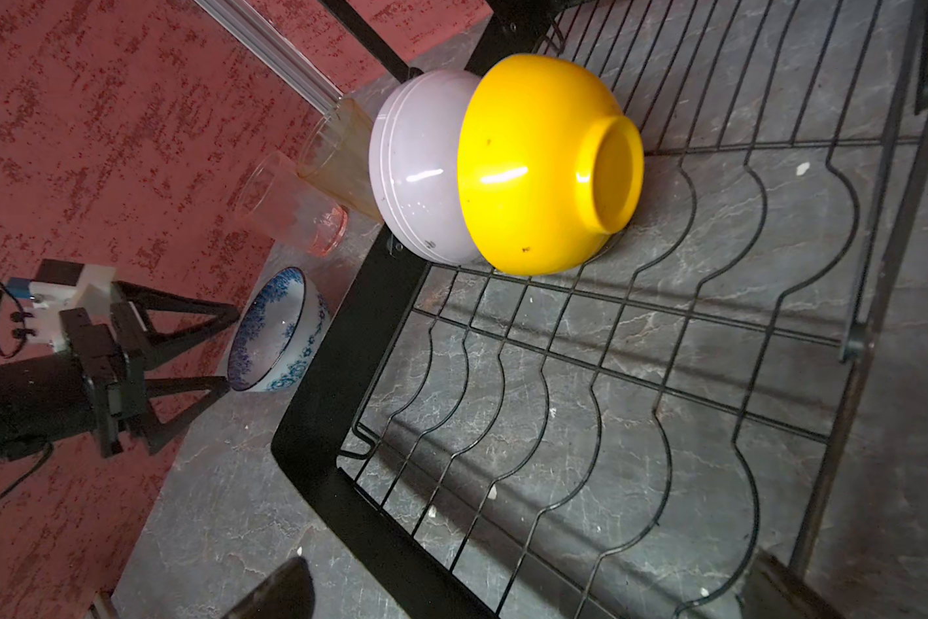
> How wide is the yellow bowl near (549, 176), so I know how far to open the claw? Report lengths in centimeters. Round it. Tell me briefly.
I'd put it at 10cm.
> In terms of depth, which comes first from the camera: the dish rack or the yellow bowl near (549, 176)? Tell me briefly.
Going with the yellow bowl.
